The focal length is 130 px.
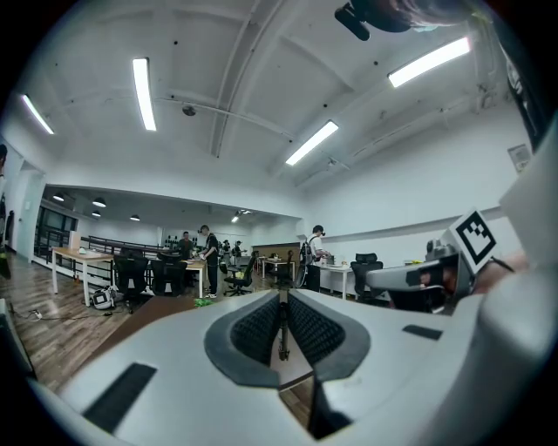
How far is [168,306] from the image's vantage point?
0.567m

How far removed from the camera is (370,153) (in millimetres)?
2401

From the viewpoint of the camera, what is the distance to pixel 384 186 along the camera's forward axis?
2230 millimetres

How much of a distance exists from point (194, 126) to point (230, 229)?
4.026 m

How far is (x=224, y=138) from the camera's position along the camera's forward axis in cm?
245.1

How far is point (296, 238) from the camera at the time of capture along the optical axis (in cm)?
453.7

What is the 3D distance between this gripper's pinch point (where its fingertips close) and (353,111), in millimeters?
2857

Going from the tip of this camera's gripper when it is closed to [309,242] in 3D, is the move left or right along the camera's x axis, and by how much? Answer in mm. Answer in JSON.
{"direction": "right", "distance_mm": 573}

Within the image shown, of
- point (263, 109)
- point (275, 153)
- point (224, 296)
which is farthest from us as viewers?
point (275, 153)

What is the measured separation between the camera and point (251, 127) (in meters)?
2.300

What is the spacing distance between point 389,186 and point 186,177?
4.406 m

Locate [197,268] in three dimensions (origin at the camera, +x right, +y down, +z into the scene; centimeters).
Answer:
(-158.6, 86.8, 219.3)

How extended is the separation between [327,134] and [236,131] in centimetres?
185.2

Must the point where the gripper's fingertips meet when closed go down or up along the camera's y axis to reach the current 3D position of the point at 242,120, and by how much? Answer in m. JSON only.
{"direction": "up", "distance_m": 2.070}

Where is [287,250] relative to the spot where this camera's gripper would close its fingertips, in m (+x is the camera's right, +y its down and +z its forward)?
(0.253, 0.971, 4.788)

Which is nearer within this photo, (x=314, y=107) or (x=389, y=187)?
(x=314, y=107)

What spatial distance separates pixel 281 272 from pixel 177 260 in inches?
116.00

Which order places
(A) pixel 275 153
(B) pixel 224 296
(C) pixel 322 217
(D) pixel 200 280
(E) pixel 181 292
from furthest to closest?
1. (C) pixel 322 217
2. (A) pixel 275 153
3. (B) pixel 224 296
4. (D) pixel 200 280
5. (E) pixel 181 292

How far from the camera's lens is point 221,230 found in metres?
5.173

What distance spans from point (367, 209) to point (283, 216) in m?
2.291

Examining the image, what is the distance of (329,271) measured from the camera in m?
3.343

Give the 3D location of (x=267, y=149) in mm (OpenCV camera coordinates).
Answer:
(-320, -1808, 2927)

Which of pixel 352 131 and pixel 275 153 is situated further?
pixel 275 153

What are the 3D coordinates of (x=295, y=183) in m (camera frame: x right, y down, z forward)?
(0.479, -1.312, 4.140)

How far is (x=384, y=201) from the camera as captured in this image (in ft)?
7.343

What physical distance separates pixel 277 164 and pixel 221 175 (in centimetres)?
148.3
